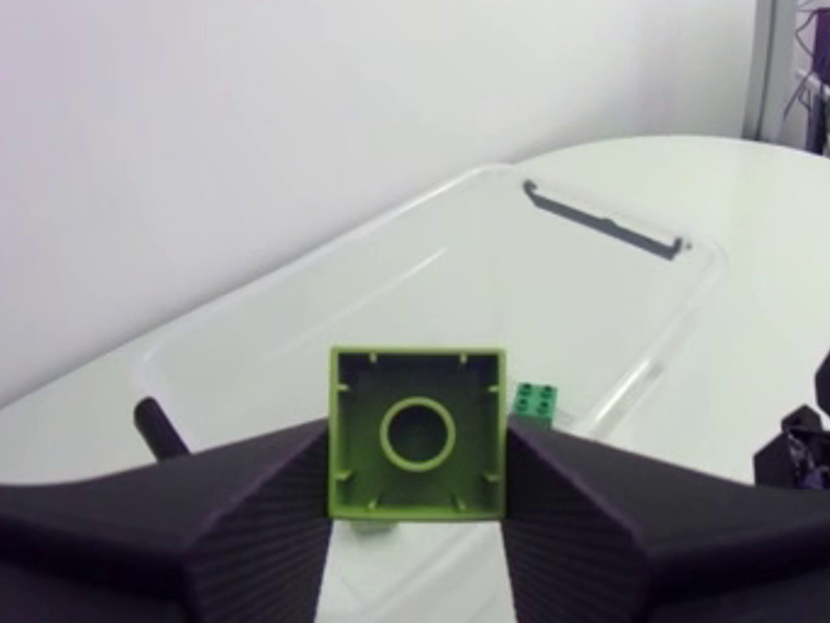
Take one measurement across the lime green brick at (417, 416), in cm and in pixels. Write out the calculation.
Real span ≈ 3.2 cm
Opposite edges: (417, 349), (417, 522)
Apparent span = 522 − 349 = 173 px
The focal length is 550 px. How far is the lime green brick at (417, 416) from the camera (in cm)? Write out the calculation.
Depth = focal length × real span ÷ apparent span = 550 × 3.2 ÷ 173 = 10.2 cm
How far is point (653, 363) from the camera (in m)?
0.219
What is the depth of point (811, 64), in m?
1.082
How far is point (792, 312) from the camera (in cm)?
46.5
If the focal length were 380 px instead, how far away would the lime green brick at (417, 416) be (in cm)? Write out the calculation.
Depth = focal length × real span ÷ apparent span = 380 × 3.2 ÷ 173 = 7.0 cm
